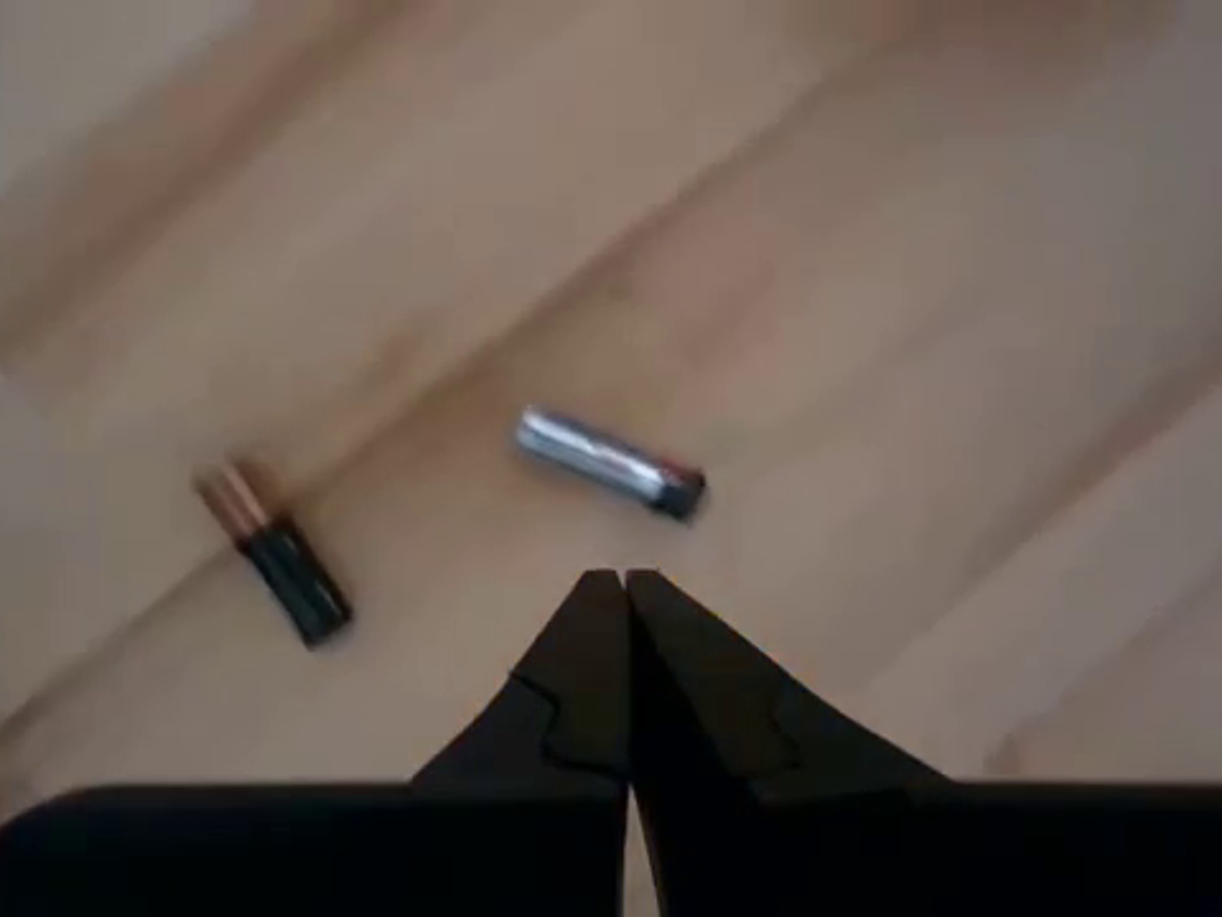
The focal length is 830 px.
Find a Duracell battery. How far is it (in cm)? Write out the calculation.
Position in the image: (238, 495)
Opposite edges: (219, 466), (332, 636)
Size in the image = √((332 − 219)² + (636 − 466)²) = 204 px
Physical size ≈ 4.8 cm
Depth = focal length × physical size / size in the image = 830 × 4.8 / 204 = 19.5 cm
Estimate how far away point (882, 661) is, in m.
0.234
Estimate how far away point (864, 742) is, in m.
0.063
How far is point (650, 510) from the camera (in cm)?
21.5
